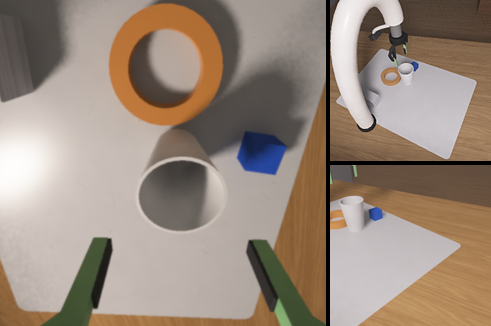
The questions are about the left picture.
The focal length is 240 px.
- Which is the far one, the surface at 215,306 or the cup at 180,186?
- the surface at 215,306
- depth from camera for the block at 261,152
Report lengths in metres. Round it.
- roughly 0.26 m
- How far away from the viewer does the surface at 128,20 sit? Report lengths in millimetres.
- roughly 222 mm
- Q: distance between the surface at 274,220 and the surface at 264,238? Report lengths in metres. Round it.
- roughly 0.04 m
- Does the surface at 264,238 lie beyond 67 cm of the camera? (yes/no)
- no
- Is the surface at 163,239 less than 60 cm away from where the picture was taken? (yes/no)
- yes
